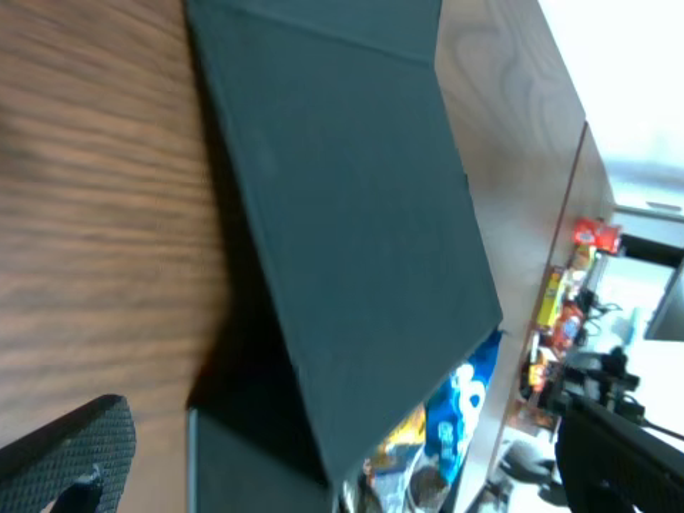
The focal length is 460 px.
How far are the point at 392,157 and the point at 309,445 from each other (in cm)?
15.1

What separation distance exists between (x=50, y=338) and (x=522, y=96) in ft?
1.689

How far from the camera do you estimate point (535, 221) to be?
746 mm

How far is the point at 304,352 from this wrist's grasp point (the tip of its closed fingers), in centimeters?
7.0

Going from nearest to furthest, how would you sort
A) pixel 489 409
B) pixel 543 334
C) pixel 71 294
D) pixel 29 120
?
1. pixel 29 120
2. pixel 71 294
3. pixel 489 409
4. pixel 543 334

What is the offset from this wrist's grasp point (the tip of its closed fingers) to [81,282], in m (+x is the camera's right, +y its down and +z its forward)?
(-0.085, -0.025, 0.058)

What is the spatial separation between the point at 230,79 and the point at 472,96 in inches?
11.02

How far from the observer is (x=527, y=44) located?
1.580 ft

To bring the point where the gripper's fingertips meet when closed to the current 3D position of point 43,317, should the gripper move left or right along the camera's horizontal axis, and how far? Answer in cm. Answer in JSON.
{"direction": "left", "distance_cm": 9.3}

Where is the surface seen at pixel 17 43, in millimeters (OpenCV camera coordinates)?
(-86, -56, 121)

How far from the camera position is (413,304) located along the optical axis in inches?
9.19

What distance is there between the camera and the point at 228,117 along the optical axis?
0.533 feet

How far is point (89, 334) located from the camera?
0.523 ft

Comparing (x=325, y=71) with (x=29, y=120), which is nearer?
(x=29, y=120)

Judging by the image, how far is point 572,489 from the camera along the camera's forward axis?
8.9cm

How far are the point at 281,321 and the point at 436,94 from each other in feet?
0.694

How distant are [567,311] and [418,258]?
3.402ft

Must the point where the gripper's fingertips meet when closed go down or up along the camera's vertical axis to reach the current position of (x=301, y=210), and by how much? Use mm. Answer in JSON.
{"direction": "up", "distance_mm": 52}

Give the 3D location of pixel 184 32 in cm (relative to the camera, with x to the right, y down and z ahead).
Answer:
(-5.5, -7.8, 16.0)

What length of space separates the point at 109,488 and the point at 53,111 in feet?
0.343

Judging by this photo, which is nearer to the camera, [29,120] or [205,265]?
[29,120]

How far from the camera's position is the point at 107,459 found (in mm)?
87

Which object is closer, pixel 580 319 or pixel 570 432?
pixel 570 432

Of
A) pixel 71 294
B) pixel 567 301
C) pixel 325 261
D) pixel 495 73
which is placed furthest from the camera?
pixel 567 301

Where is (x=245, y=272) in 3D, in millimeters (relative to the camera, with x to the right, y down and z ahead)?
(-45, 8, 218)

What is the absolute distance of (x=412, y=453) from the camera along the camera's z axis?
31.0 cm

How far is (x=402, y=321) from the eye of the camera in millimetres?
222
